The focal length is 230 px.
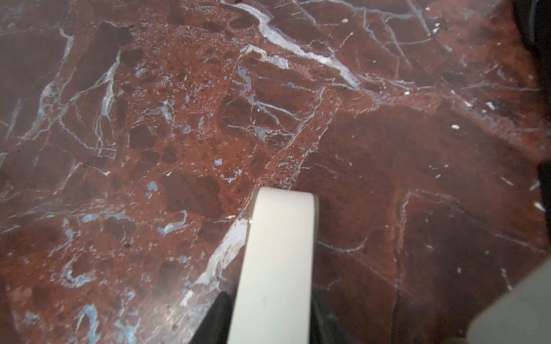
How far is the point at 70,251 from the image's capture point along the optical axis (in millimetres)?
110

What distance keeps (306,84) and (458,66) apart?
0.094m

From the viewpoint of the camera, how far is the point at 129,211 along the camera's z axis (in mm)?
117

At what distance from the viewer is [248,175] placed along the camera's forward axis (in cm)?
12.2

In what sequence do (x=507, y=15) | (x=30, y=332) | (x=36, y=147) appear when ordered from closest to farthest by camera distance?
(x=30, y=332) → (x=36, y=147) → (x=507, y=15)

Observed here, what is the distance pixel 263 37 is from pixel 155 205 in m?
0.128

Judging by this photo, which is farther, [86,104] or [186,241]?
[86,104]

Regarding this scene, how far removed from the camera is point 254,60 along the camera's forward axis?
153 millimetres

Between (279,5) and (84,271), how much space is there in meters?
0.201

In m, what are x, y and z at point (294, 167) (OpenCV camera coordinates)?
(0.010, -0.002, 0.123)

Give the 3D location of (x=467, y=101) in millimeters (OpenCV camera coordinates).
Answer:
(110, -38, 135)

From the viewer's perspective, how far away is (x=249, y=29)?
16.5 cm

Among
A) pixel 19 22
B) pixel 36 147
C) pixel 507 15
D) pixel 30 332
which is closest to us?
pixel 30 332

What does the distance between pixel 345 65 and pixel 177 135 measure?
11.4cm

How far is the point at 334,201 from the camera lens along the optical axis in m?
0.116

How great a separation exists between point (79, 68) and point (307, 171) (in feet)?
0.577

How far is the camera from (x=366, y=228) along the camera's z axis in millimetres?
110

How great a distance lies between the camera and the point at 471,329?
0.078 meters

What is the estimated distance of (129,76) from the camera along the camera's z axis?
153mm

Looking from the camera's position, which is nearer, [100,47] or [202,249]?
[202,249]

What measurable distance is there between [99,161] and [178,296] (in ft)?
0.286

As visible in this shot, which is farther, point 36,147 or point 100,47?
point 100,47

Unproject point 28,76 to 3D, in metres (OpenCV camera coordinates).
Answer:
(-0.178, -0.065, 0.157)
